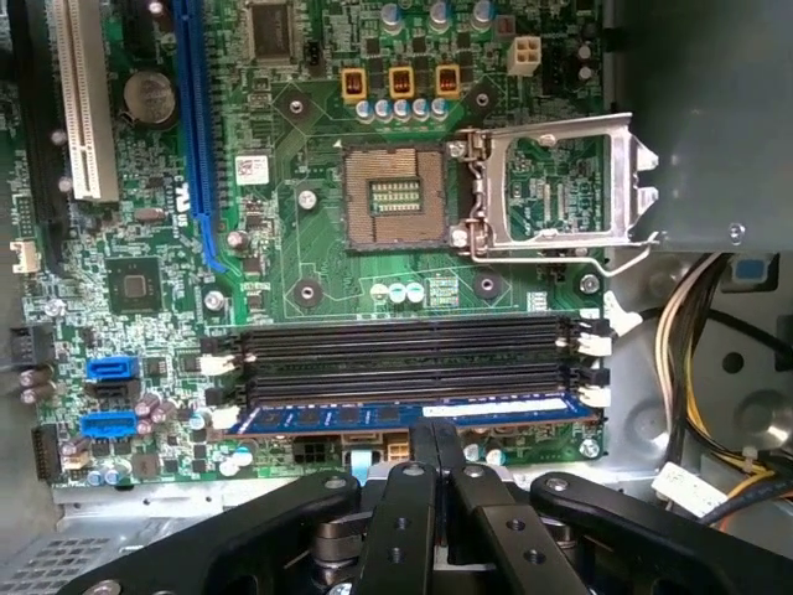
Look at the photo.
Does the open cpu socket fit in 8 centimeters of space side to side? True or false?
true

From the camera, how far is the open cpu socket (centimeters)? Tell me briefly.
Maybe 19.9 centimeters.

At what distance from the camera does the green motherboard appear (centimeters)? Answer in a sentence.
Its depth is about 20.0 centimeters.

